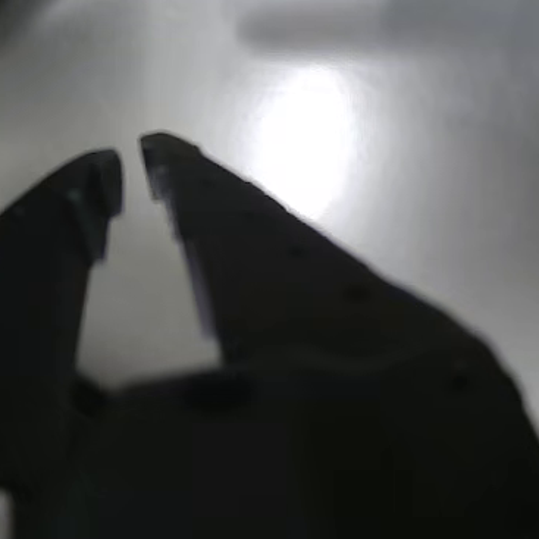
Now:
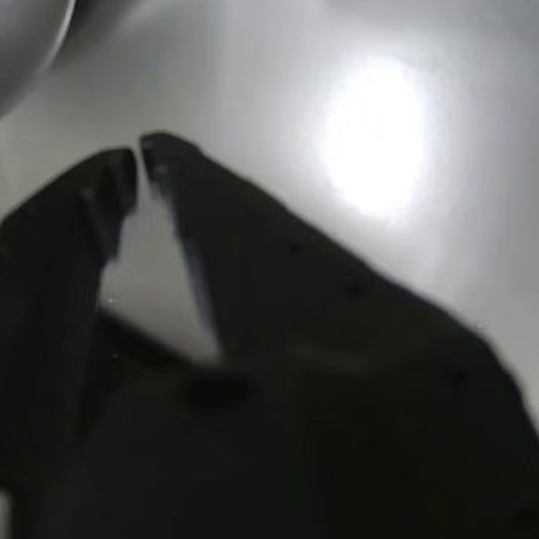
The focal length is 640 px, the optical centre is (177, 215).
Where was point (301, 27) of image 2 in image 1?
[244, 35]
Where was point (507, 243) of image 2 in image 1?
[471, 294]
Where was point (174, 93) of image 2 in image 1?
[90, 104]
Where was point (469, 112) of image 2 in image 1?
[440, 146]
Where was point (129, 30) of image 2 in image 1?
[44, 30]
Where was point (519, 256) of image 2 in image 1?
[483, 309]
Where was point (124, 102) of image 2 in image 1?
[35, 111]
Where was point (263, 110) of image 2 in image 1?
[192, 130]
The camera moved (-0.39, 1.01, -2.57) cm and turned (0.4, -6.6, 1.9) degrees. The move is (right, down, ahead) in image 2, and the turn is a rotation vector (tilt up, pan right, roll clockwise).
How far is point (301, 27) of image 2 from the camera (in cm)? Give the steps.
Match in image 1: (244, 35)
Lens distortion: too large to triangulate
Depth by eye: about 15.9 cm
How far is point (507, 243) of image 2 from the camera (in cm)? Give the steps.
Match in image 1: (471, 294)
Lens distortion: too large to triangulate
Depth by eye: about 15.7 cm
